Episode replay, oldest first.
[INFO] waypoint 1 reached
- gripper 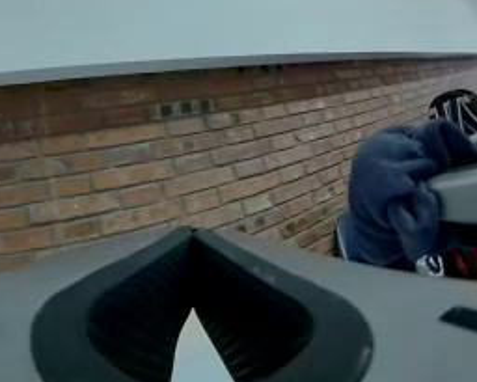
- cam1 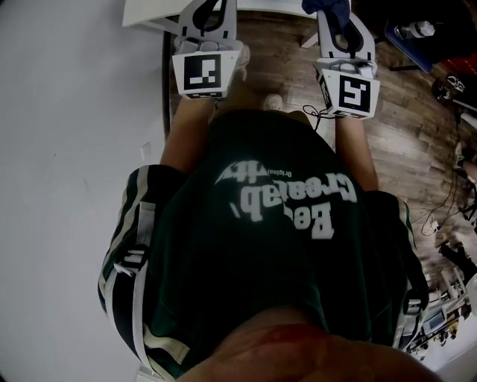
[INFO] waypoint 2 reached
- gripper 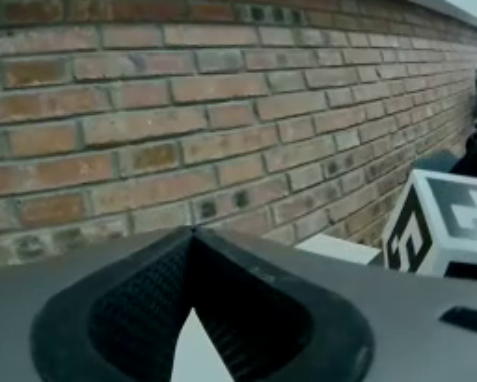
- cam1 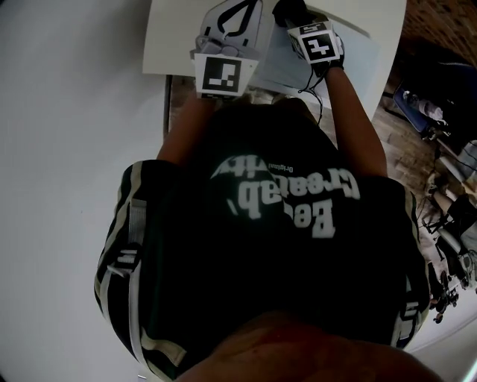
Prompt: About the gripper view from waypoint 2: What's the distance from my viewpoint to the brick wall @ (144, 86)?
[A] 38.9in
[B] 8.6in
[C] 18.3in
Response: C

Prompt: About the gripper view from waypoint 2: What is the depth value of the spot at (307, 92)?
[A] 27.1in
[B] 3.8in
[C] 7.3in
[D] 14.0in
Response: A

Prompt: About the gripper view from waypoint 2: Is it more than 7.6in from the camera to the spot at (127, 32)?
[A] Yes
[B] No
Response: A

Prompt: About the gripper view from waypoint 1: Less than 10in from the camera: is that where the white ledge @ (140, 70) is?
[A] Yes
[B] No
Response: B

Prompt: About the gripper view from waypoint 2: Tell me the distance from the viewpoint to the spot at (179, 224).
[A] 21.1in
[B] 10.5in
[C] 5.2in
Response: A

